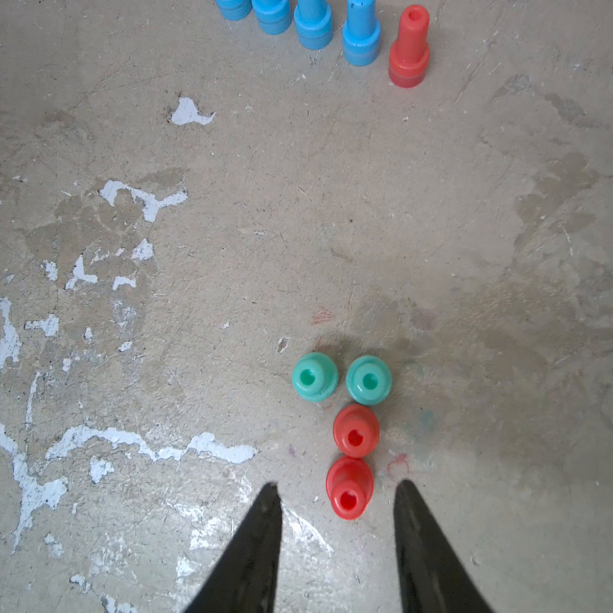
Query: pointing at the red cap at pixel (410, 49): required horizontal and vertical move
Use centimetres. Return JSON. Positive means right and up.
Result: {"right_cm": 4.5, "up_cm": 12.5}
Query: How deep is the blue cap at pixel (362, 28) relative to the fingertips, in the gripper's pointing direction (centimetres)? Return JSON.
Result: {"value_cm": 21.0}
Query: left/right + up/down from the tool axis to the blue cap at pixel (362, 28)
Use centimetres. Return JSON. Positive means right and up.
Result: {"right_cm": 1.5, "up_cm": 13.7}
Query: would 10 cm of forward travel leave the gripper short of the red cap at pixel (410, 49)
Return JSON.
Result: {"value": true}
